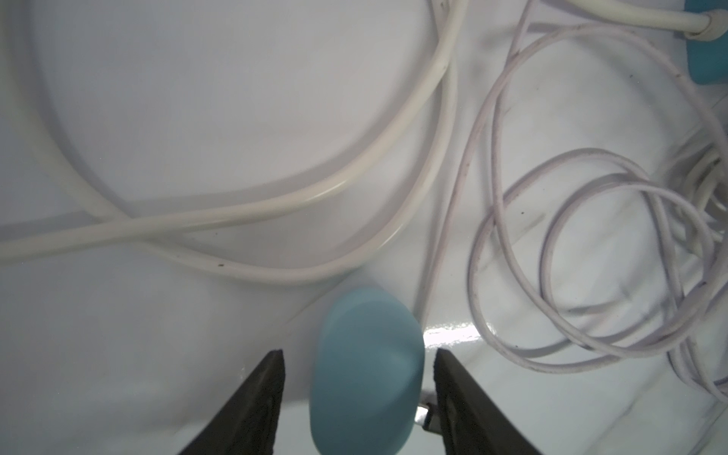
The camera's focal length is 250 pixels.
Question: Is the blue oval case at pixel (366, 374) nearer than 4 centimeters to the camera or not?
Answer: no

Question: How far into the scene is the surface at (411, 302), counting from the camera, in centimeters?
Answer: Around 11.5 centimeters.

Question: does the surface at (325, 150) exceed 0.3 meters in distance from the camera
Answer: no

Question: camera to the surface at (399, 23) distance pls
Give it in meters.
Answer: About 0.107 meters from the camera.

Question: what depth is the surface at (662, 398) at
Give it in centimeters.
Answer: The depth is 14.2 centimeters.

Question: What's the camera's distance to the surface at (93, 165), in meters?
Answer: Looks like 0.091 meters.

